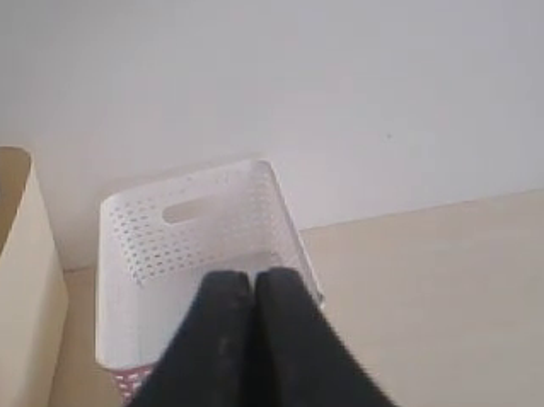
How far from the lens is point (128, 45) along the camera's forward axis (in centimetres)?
65.0

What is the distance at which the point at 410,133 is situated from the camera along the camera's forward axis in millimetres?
708

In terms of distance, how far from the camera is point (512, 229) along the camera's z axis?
2.319 ft

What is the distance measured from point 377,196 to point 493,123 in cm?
11.7

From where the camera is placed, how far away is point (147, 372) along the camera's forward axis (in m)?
0.520

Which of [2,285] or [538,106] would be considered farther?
[538,106]

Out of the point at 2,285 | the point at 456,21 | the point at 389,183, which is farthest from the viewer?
the point at 389,183

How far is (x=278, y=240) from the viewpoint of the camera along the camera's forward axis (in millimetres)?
681

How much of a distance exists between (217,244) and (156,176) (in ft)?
0.258

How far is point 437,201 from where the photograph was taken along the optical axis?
749mm

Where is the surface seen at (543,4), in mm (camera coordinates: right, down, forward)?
(210, -154, 647)

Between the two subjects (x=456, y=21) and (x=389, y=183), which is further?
(x=389, y=183)

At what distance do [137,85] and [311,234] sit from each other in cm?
20.3

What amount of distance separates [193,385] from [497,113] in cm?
64.9

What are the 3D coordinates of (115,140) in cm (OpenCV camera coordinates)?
(-13.2, -5.3, 70.0)

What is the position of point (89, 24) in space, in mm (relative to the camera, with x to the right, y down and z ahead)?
(-142, -139, 638)

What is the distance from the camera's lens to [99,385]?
0.640 metres

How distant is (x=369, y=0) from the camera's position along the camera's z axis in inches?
25.11

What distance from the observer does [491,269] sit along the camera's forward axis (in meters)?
0.669

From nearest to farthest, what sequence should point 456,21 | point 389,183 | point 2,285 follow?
point 2,285 < point 456,21 < point 389,183

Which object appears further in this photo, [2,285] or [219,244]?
[219,244]

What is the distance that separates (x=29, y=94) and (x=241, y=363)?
0.619 metres

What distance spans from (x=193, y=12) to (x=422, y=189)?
0.256 meters
